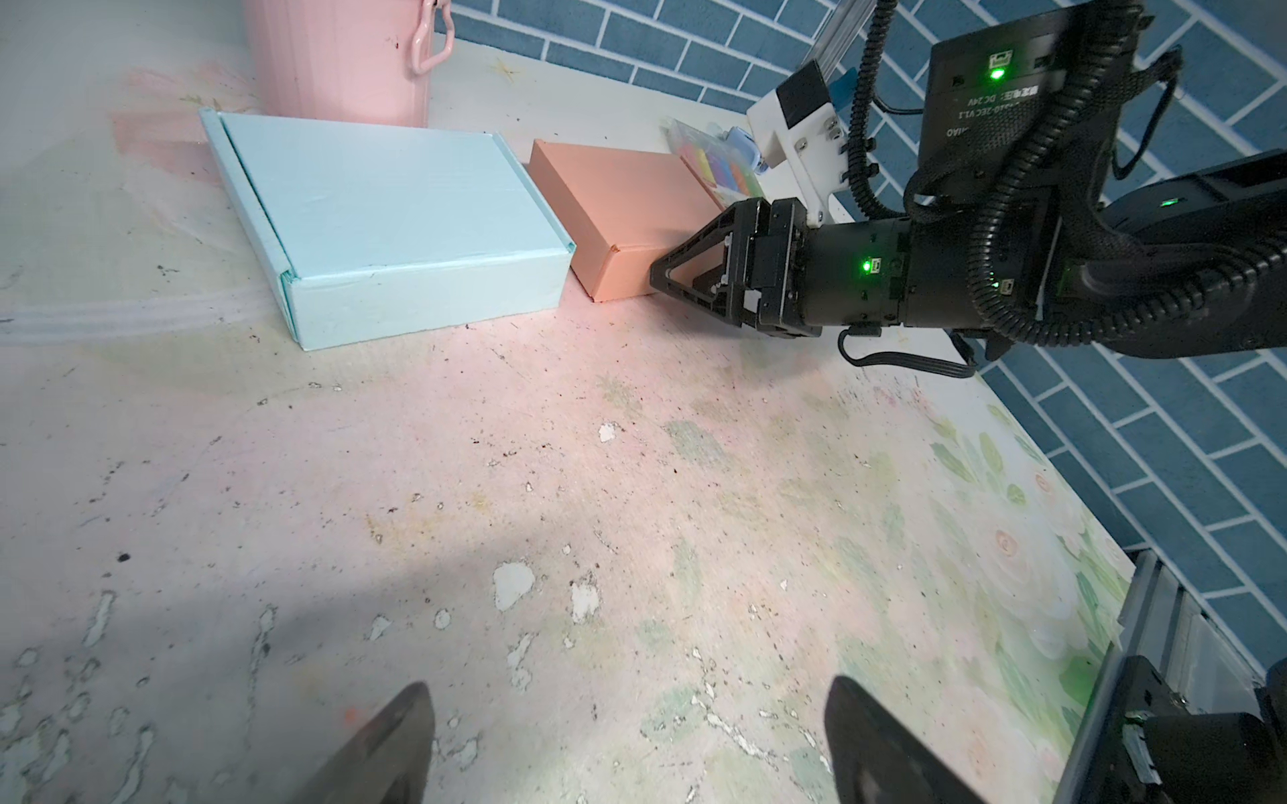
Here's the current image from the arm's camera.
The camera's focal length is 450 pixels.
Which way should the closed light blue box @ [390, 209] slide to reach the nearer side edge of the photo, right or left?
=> left
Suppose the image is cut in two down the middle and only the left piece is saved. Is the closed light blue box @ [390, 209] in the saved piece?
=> yes
